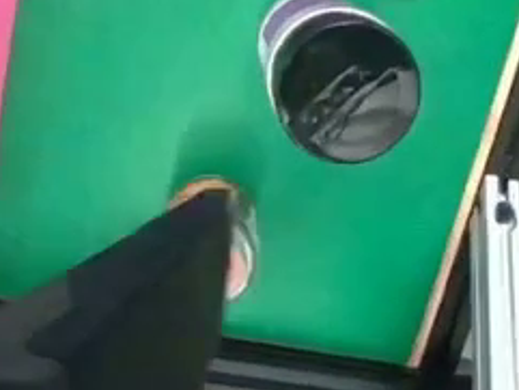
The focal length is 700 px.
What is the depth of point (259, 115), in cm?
32.2
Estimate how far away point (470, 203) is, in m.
0.353
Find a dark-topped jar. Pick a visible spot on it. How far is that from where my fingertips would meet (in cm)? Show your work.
Where the fingertips would meet: pixel (413, 217), depth ≈ 11.0 cm
Dark-topped jar: pixel (343, 87), depth ≈ 19.8 cm
Forward = object depth - fingertip depth = 19.8 - 11.0 = 8.8 cm
Right of the fingertips ≈ -1.2 cm
Down from the fingertips ≈ -2.1 cm
Total distance = √(forward² + right² + down²) = √(8.8² + (-1.2)² + (-2.1)²) = 9.1 cm
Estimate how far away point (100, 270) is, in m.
0.076
